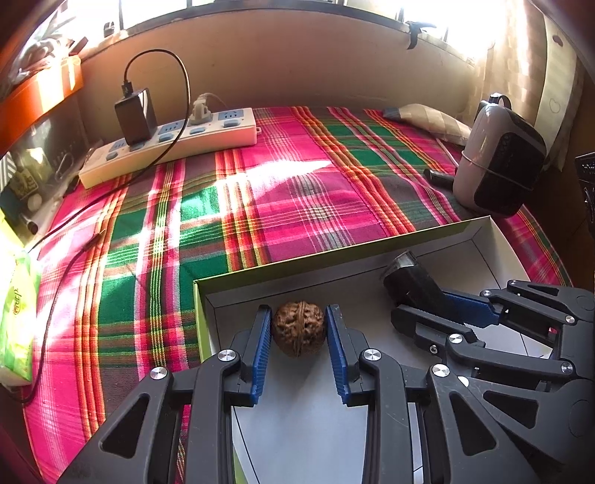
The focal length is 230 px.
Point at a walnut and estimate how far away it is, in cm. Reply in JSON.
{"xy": [298, 328], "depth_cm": 10.5}
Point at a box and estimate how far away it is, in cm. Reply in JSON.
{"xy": [300, 436], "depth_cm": 9.3}
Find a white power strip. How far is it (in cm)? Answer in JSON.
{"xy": [232, 128], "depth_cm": 22.7}
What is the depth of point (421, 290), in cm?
11.8
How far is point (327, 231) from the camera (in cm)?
17.4
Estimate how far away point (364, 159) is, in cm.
24.8
